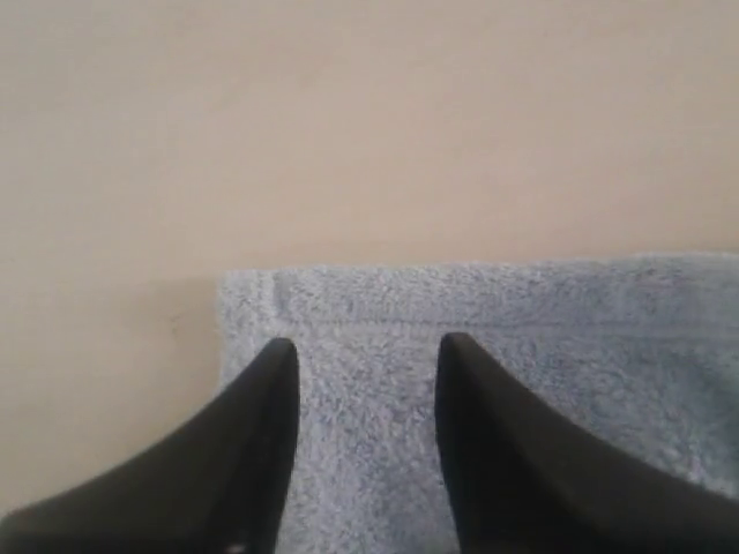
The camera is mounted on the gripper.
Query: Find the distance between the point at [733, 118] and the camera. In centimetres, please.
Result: About 17.7 centimetres.
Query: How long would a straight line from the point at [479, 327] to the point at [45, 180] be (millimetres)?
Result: About 171 millimetres.
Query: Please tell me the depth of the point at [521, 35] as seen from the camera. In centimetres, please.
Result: About 20.1 centimetres.
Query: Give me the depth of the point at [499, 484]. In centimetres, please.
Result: About 7.7 centimetres.
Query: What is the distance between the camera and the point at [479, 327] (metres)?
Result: About 0.165 metres.
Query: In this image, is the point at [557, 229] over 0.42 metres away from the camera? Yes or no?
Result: No.
